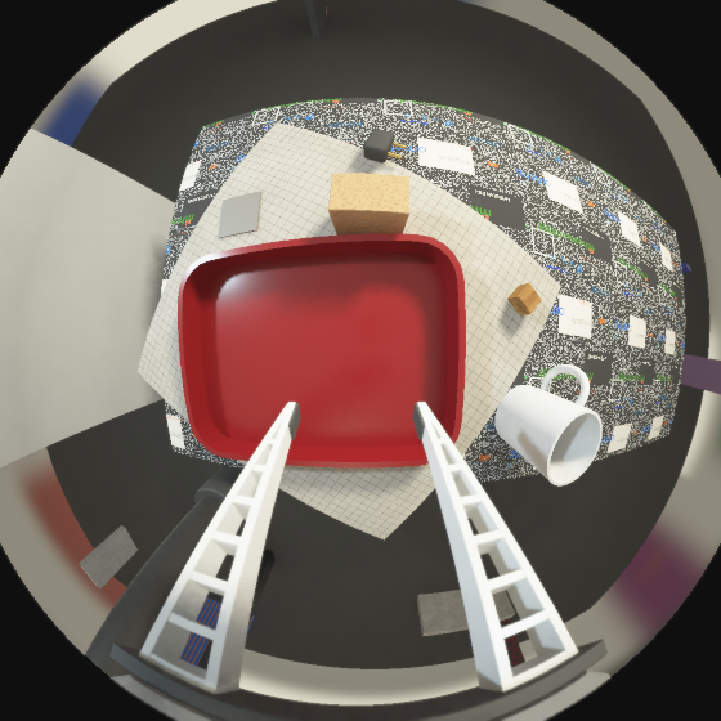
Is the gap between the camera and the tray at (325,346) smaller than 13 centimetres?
nope
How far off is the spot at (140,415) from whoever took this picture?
110.3 centimetres
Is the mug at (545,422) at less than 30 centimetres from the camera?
yep
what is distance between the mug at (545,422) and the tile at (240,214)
40.3 centimetres
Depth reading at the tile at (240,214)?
25.0 centimetres
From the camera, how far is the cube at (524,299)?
22.9 centimetres
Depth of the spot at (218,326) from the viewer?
26.8 centimetres
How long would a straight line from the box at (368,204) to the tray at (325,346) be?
15.0 centimetres
